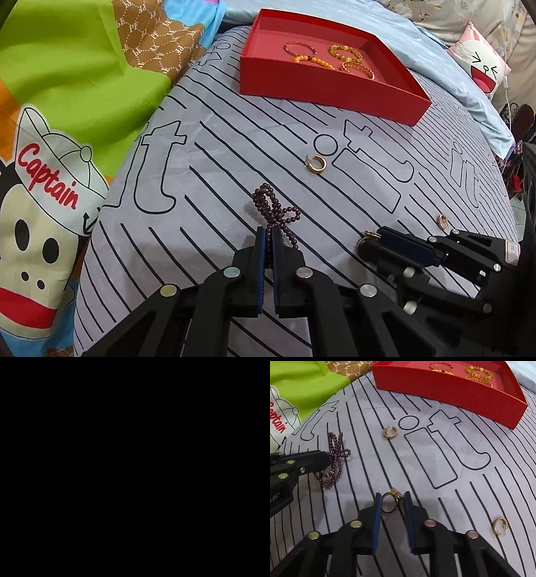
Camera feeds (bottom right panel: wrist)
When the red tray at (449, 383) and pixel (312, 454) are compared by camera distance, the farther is the red tray at (449, 383).
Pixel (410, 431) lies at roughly 17 centimetres from the camera.
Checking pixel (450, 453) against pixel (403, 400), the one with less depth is pixel (450, 453).
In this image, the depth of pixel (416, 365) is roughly 26 centimetres.
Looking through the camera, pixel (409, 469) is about 14 centimetres away.
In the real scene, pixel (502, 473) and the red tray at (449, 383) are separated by 13 centimetres, point to point.
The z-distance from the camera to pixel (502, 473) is 13 centimetres.
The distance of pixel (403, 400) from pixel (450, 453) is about 11 centimetres.
